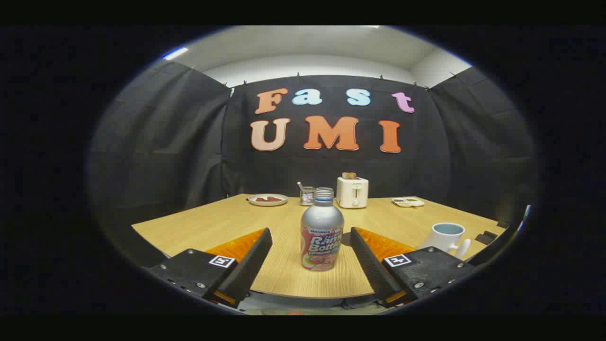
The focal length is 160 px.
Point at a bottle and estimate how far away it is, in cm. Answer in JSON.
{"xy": [322, 230], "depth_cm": 20.0}
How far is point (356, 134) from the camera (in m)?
0.826
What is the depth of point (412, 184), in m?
0.773
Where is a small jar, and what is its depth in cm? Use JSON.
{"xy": [307, 195], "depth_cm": 69.0}
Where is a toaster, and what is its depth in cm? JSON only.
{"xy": [352, 192], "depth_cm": 62.3}
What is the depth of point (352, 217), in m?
0.518
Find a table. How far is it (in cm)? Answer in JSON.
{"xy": [227, 222], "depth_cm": 43.5}
